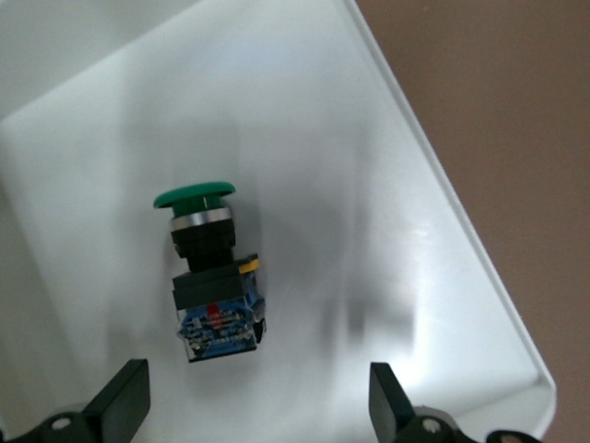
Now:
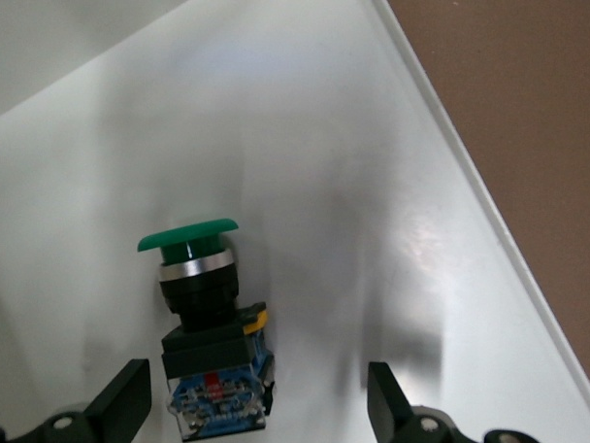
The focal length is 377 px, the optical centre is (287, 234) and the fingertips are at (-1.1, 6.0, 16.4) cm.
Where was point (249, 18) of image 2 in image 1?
[248, 19]
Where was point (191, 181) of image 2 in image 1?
[196, 154]
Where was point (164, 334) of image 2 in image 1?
[174, 276]
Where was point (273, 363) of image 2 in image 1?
[264, 305]
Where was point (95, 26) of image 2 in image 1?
[119, 24]
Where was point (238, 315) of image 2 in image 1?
[234, 260]
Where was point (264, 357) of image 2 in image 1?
[256, 299]
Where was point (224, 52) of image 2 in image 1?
[227, 48]
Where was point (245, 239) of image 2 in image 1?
[242, 204]
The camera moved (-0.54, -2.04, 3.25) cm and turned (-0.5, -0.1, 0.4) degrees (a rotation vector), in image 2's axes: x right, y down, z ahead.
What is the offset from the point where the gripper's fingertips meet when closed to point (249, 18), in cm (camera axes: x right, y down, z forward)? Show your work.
Same point in image 1: (248, 19)
Lens distortion: small
Corrected for the turn = (248, 19) rotated by (0.5, 0.1, -0.4) degrees = (247, 15)
Parallax in y = 15 − 18 = -3 px, too small to triangulate
Depth by eye ≈ 16.8 cm
Right of the camera = (x − centre x) × depth ÷ focal length = (249 − 287) × 16.8 ÷ 377 = -1.7 cm
Down from the camera = (y − centre y) × depth ÷ focal length = (18 − 234) × 16.8 ÷ 377 = -9.6 cm
From the fingertips = (right, down, depth) − fingertips = (-1.7, -9.6, 16.8) − (-1.1, 6.0, 16.4) = (-0.6, -15.6, 0.4) cm
Between the fingers? no
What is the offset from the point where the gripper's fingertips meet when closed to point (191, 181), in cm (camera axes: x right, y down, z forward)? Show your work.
Same point in image 1: (196, 154)
Lens distortion: small
Corrected for the turn = (196, 154) rotated by (0.5, 0.1, -0.4) degrees = (196, 151)
Parallax in y = 151 − 181 = -30 px
Pixels from centre = 151 − 234 = -83 px
Depth = (focal length × move down − pixels from centre × move ahead) ÷ parallax = (377 × (-2.04) − (-83) × 3.25) ÷ (-30) = (-769.08 − (-269.75)) ÷ (-30) = -499.33 ÷ (-30) = 16.6 cm
Right of the camera = (x − centre x) × depth ÷ focal length = (191 − 287) × 16.6 ÷ 377 = -4.2 cm
Down from the camera = (y − centre y) × depth ÷ focal length = (181 − 234) × 16.6 ÷ 377 = -2.3 cm
From the fingertips = (right, down, depth) − fingertips = (-4.2, -2.3, 16.6) − (-1.1, 6.0, 16.4) = (-3.1, -8.3, 0.2) cm
Between the fingers? no
